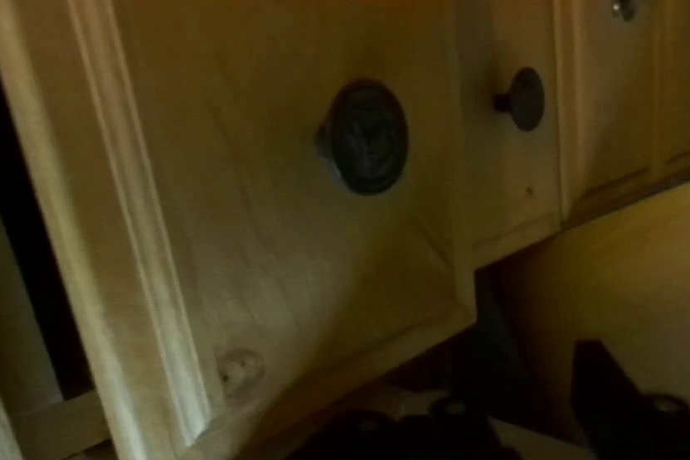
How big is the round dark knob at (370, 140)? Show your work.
Physical size ~ 2.9 cm
Endpoints: (336, 95), (398, 178)
Size in the image = sqrt((398 - 336)**2 + (178 - 95)**2) = 104 px
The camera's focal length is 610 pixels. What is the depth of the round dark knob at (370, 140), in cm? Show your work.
Depth = focal length * physical size / size in the image = 610 * 2.9 / 104 = 17.0 cm
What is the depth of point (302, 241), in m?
0.182
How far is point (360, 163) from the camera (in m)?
0.174
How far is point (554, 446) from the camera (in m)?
0.195
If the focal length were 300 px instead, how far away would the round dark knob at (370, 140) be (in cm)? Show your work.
Depth = focal length * physical size / size in the image = 300 * 2.9 / 104 = 8.4 cm
